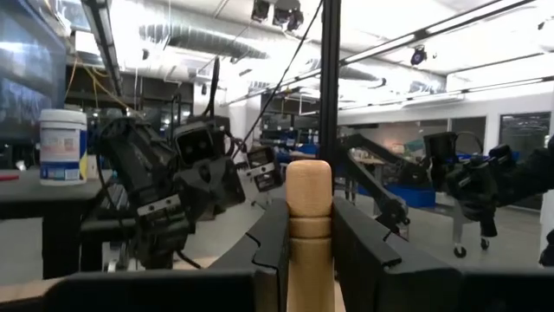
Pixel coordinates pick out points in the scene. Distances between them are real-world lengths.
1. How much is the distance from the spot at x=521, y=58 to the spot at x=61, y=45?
~5.93 m
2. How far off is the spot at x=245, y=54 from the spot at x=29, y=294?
~4.33 m
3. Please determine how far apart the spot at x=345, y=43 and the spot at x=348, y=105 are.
~1.62 m
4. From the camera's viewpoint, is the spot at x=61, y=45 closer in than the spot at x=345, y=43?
Yes
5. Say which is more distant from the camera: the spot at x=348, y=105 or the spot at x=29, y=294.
The spot at x=348, y=105
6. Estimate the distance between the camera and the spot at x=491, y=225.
~0.63 m
